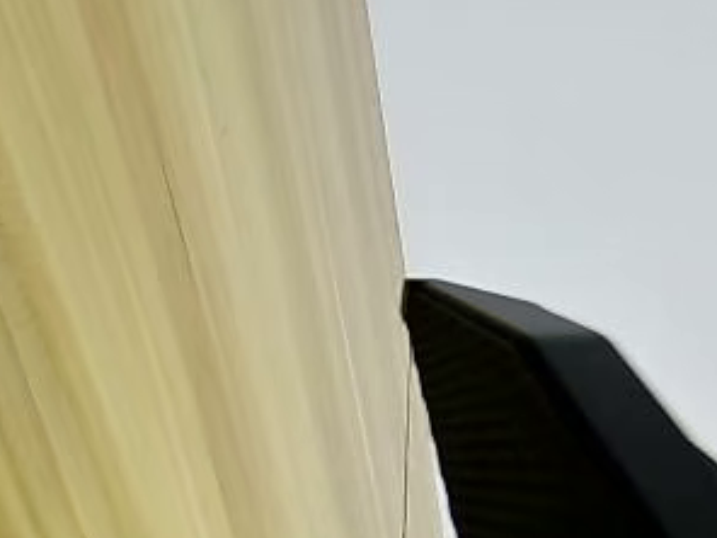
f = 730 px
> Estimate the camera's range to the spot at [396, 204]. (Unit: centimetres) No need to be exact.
71
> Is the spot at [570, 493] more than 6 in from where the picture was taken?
no
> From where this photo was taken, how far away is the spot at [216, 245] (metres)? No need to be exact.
0.30
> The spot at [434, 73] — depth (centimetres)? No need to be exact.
68
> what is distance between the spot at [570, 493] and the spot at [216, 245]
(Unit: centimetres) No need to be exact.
24
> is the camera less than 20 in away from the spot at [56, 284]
yes
